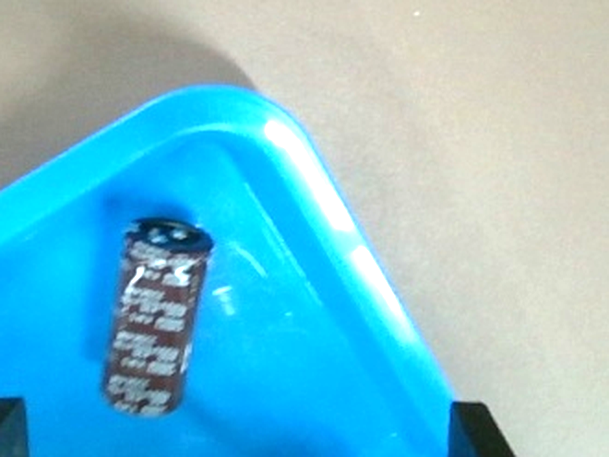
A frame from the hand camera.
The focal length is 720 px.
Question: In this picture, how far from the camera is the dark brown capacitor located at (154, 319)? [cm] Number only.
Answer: 23.0

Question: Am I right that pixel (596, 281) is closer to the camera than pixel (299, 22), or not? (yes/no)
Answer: No.

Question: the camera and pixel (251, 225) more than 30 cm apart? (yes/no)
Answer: No.

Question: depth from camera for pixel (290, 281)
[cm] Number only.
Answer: 26.9

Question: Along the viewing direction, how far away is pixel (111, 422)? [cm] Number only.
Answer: 27.1

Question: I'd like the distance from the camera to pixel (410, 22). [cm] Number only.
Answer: 24.5

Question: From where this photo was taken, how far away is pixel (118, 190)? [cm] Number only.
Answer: 23.9

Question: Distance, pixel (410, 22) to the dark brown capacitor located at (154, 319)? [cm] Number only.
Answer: 13.3

